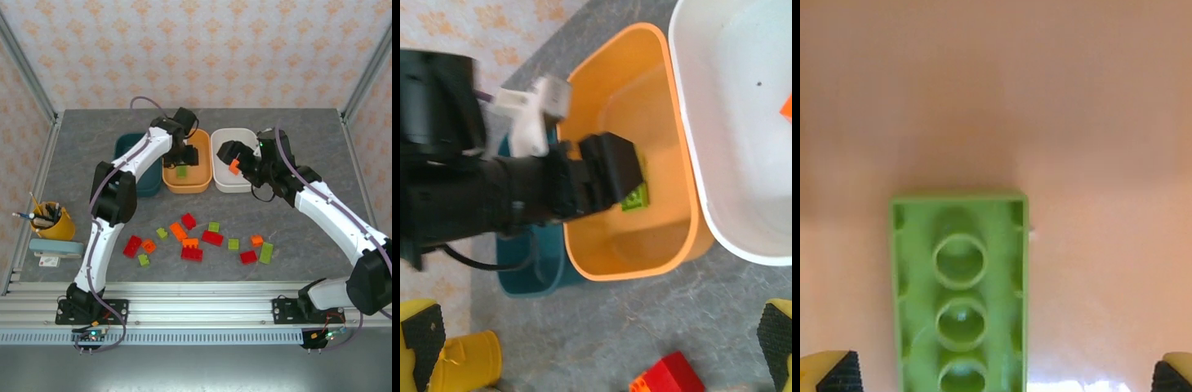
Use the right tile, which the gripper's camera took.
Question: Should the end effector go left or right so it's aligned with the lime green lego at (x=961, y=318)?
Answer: left

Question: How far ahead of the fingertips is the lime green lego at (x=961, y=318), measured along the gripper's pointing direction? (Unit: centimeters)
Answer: 2.7

